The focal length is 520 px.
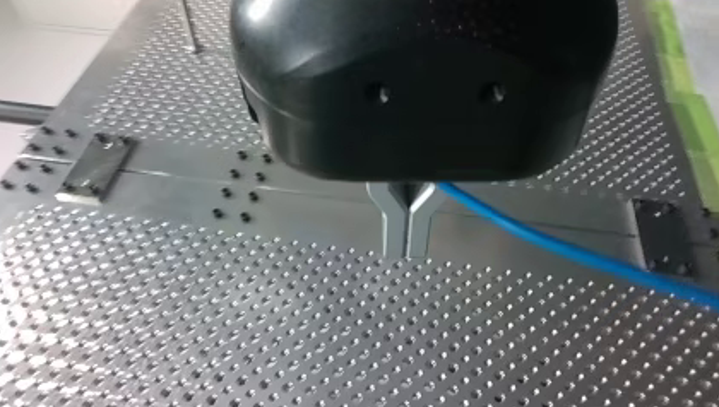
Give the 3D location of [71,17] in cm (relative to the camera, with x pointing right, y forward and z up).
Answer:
(-103.3, 190.4, 66.5)

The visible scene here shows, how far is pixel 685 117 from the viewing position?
67.5 centimetres

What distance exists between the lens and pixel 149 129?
64.7cm

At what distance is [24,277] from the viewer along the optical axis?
510 mm

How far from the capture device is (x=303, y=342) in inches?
18.52

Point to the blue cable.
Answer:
(581, 248)

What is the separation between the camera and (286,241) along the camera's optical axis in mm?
541

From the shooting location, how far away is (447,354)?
1.518 feet

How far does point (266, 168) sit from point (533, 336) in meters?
0.342

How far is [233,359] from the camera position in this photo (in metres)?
0.459

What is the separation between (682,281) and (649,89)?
31.4cm

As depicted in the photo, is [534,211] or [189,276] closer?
[189,276]

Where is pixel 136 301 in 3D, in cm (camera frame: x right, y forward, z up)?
(-21.3, 49.9, -9.4)

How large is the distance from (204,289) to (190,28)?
400 millimetres

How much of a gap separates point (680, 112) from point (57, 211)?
764mm

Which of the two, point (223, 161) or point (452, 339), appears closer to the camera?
point (452, 339)

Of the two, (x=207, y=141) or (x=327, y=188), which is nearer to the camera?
(x=327, y=188)

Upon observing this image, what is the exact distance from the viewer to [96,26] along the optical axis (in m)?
1.914
